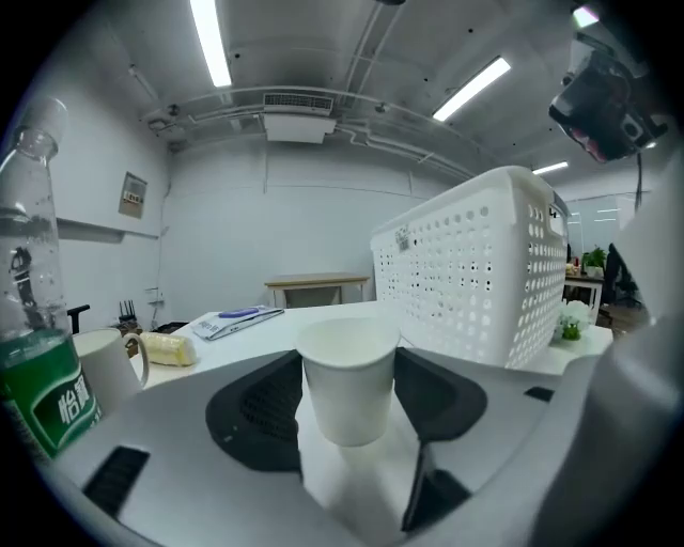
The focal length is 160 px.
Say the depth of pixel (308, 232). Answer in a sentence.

Pixel (308, 232) sits about 242 cm away.

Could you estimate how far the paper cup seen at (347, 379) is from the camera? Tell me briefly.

Roughly 6 cm from the viewpoint.

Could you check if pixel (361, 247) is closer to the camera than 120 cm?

no

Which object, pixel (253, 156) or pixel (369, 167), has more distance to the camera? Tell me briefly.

Farther: pixel (369, 167)

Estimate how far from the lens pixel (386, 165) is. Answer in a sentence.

The depth is 271 cm.

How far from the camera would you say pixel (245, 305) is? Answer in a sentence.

I'd say 221 cm.

